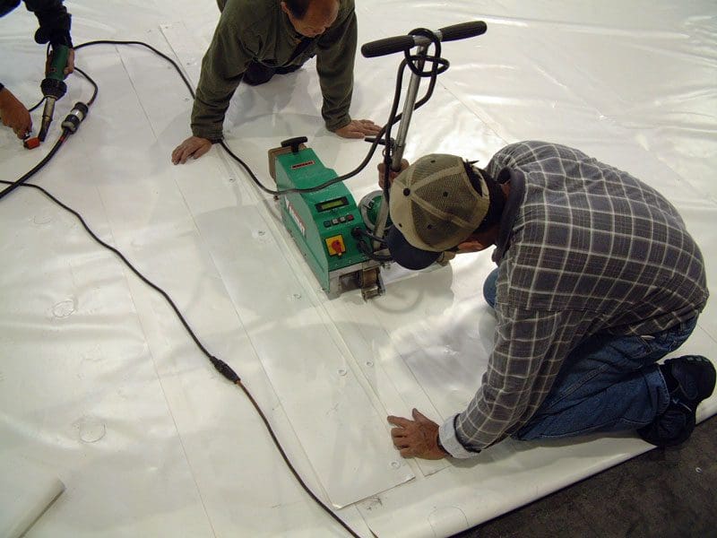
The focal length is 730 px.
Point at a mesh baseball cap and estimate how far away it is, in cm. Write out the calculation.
Position in the image: (434, 209)
Opposite edges: (398, 263), (465, 162)
Apparent size = sqrt((465 - 398)**2 + (263 - 162)**2) = 121 px
True size ~ 25.6 cm
Depth = focal length * true size / apparent size = 730 * 25.6 / 121 = 154.4 cm
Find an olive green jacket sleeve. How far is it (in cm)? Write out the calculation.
Position in the image: (220, 78)
Opposite edges: (203, 137), (229, 12)
Apparent size = sqrt((229 - 203)**2 + (137 - 12)**2) = 128 px
True size ~ 39.3 cm
Depth = focal length * true size / apparent size = 730 * 39.3 / 128 = 224.1 cm
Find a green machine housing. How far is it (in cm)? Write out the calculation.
Position in the image: (323, 221)
Opposite edges: (281, 143), (364, 297)
Apparent size = sqrt((364 - 281)**2 + (297 - 143)**2) = 175 px
True size ~ 48.7 cm
Depth = focal length * true size / apparent size = 730 * 48.7 / 175 = 203.1 cm
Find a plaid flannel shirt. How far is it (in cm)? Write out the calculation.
Position in the image: (572, 279)
Opposite edges: (467, 456), (631, 177)
Apparent size = sqrt((631 - 467)**2 + (456 - 177)**2) = 324 px
True size ~ 70.6 cm
Depth = focal length * true size / apparent size = 730 * 70.6 / 324 = 159.1 cm
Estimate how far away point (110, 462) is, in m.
1.776
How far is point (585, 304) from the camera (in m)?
1.596
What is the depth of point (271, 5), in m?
2.105
